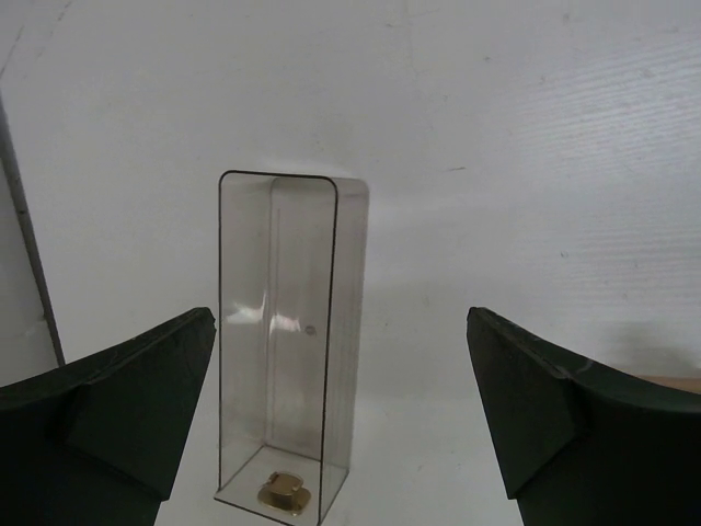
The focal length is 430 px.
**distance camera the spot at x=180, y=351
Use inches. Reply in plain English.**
The range from the camera to the spot at x=180, y=351 is 4.9 inches.

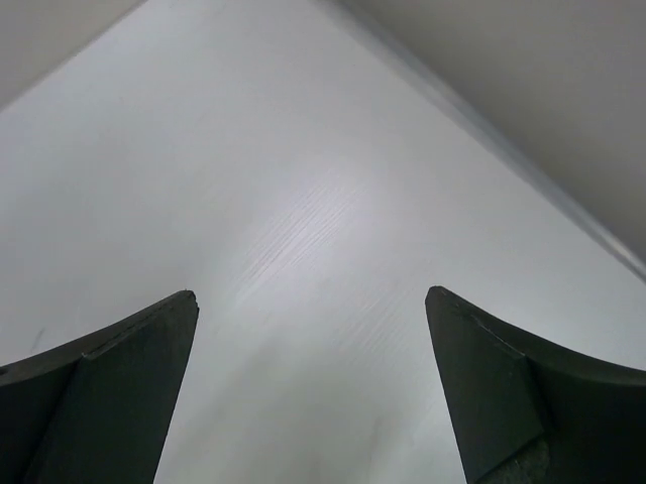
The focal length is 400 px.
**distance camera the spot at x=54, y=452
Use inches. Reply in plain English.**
The range from the camera to the spot at x=54, y=452 is 2.8 inches.

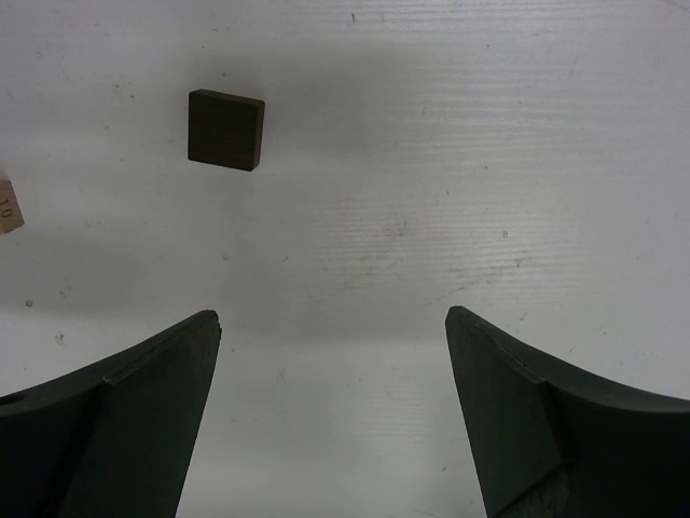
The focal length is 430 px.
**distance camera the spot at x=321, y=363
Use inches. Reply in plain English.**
The range from the camera to the spot at x=321, y=363 is 10.2 inches.

